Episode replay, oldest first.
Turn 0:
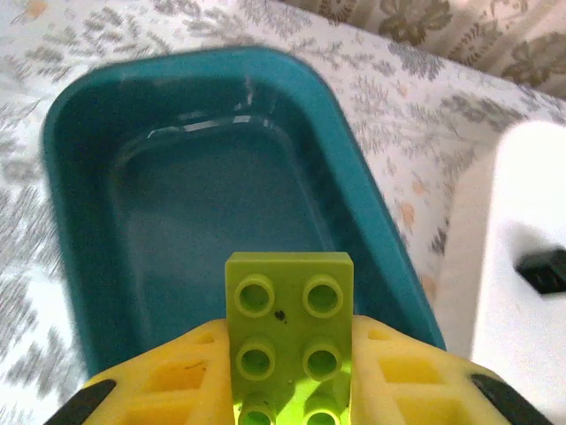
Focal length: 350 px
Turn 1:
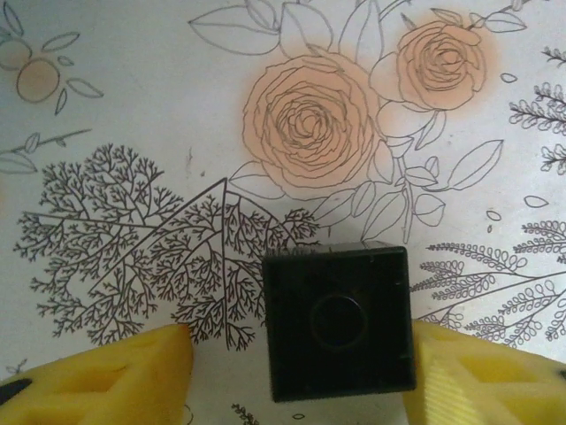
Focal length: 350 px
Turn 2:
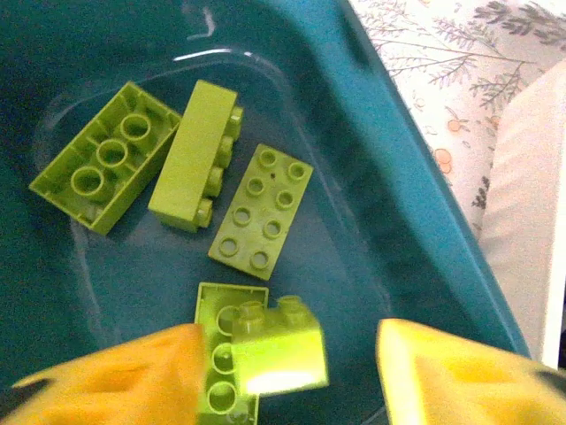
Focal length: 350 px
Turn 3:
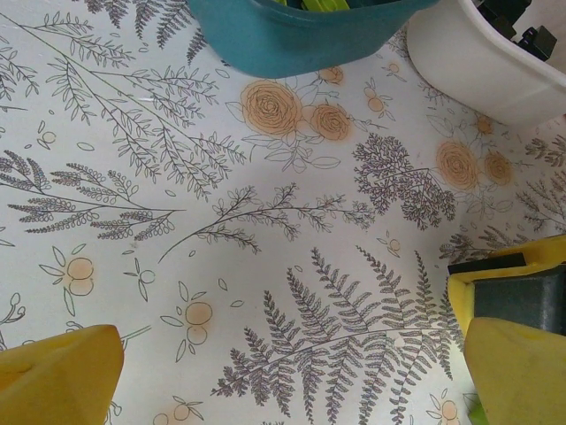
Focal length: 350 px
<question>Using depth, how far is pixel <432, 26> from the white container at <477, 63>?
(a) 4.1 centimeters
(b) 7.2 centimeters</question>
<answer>a</answer>
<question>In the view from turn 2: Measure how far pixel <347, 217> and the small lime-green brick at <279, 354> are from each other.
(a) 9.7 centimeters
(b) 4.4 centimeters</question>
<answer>a</answer>
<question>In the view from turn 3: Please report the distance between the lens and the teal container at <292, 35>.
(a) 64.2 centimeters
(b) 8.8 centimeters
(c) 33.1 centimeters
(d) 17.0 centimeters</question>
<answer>d</answer>
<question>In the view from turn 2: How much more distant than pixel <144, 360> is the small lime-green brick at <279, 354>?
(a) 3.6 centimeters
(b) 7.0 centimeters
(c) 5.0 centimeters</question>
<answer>a</answer>
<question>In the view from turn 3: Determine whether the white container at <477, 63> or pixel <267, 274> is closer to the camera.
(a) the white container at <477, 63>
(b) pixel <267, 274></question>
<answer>b</answer>
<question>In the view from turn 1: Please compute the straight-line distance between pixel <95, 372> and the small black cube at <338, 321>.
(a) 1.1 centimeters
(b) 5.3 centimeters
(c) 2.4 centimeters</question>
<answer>b</answer>
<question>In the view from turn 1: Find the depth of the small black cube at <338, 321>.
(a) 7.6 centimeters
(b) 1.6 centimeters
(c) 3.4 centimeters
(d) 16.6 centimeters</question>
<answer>a</answer>
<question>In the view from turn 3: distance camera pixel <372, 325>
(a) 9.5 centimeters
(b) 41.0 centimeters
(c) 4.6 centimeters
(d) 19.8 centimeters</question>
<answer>d</answer>
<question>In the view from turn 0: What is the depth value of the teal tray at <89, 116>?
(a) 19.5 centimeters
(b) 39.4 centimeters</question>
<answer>a</answer>
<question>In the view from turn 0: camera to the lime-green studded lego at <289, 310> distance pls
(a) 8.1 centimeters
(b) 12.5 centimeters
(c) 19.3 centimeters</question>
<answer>a</answer>
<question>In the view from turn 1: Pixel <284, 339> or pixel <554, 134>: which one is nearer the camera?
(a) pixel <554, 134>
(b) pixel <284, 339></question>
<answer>b</answer>
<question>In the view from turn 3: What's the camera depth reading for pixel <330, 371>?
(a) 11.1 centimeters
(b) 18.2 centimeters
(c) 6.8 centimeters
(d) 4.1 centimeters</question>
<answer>b</answer>
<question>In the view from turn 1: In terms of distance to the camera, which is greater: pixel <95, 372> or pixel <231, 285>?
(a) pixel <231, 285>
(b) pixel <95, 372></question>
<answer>a</answer>
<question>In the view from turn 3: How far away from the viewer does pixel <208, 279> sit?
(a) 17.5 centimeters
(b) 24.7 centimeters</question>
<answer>a</answer>
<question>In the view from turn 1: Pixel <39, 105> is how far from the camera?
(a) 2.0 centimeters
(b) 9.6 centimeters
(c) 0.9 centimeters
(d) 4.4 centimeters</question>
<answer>b</answer>
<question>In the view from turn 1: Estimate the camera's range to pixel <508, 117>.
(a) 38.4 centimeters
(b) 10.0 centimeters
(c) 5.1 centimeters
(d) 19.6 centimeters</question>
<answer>b</answer>
